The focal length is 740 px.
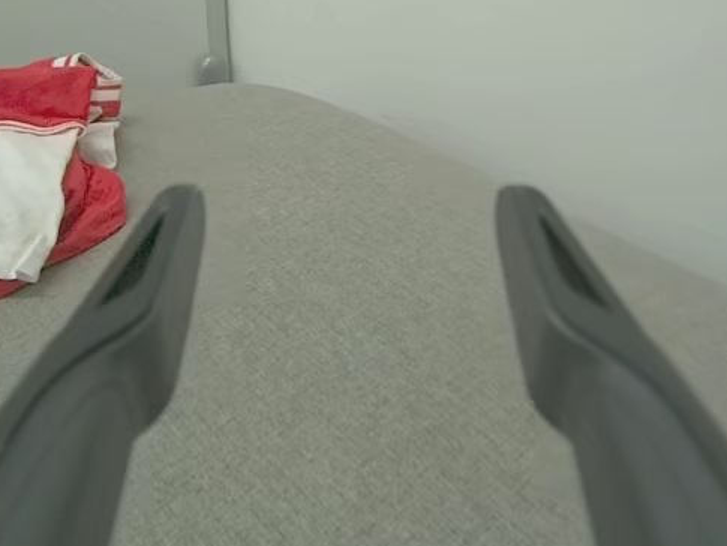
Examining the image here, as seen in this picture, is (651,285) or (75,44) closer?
(651,285)

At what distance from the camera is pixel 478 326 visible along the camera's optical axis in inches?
14.59

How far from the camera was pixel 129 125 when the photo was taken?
0.541 m

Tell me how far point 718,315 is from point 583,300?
1.191 feet

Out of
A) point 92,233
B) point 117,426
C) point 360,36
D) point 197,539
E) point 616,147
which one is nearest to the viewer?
point 117,426

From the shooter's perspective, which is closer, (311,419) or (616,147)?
(311,419)

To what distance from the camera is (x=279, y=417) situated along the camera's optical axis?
314mm

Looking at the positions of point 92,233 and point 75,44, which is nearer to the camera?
point 92,233

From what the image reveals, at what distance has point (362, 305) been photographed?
14.75 inches

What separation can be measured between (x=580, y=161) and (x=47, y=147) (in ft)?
1.454

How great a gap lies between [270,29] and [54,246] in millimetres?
593

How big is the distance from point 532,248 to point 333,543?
0.677ft

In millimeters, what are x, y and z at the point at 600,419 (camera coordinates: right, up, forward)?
(24, -14, 77)

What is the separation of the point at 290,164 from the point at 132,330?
0.428 metres

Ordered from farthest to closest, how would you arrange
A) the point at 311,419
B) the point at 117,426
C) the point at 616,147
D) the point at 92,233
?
the point at 616,147, the point at 92,233, the point at 311,419, the point at 117,426

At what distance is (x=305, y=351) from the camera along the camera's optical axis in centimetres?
34.5

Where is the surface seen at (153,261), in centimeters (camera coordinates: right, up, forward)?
(-2.6, 0.2, 9.1)

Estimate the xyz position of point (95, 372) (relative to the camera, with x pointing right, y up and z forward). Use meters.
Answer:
(-0.028, -0.010, 0.077)

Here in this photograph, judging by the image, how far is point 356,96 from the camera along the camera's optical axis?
827 millimetres

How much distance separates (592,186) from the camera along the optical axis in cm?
64.6

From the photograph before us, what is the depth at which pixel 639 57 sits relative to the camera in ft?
1.866

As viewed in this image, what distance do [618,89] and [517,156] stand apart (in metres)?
0.125

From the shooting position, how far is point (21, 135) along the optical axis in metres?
0.418
